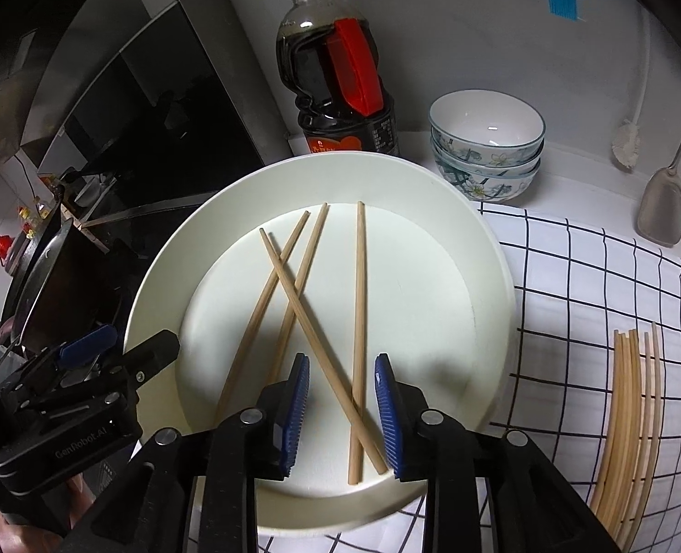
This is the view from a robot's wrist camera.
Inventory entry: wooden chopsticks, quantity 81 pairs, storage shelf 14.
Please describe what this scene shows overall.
A black gripper with blue-lined fingers reaches over a round, pale basin that holds several wooden chopsticks. Around it are a bundle of more chopsticks, a stack of patterned bowls and a bottle of dark liquid with a red handle. A white surface with a black grid pattern lies underneath on the right, and there is dark kitchen equipment on the left.
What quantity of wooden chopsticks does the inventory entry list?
The entry lists 81 pairs of wooden chopsticks.
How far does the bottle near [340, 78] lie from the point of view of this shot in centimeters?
Roughly 21.0 cm
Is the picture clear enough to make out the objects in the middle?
Yes, the objects in the middle are reasonably sharp and well lit, though the left side is darker.
